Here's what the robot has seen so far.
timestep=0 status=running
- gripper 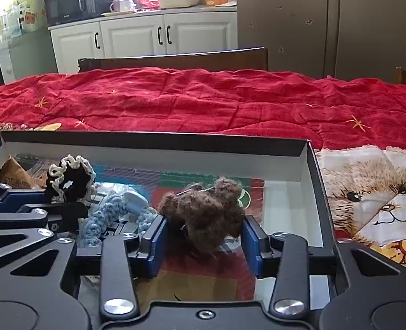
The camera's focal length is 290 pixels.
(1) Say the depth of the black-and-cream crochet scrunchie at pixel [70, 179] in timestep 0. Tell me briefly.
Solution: Depth: 177 millimetres.
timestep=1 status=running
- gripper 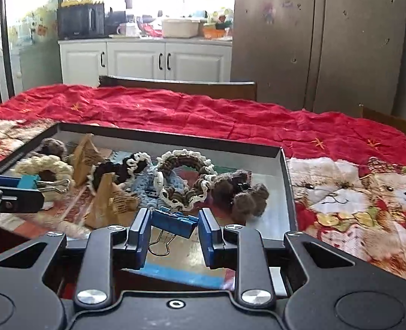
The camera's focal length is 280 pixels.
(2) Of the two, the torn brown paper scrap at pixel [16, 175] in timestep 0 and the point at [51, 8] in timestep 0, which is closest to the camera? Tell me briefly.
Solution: That's the torn brown paper scrap at pixel [16, 175] in timestep 0.
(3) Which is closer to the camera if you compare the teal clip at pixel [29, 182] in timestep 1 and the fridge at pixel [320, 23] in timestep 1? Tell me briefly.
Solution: The teal clip is closest.
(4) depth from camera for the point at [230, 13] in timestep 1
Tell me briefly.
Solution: Estimated at 1706 millimetres.
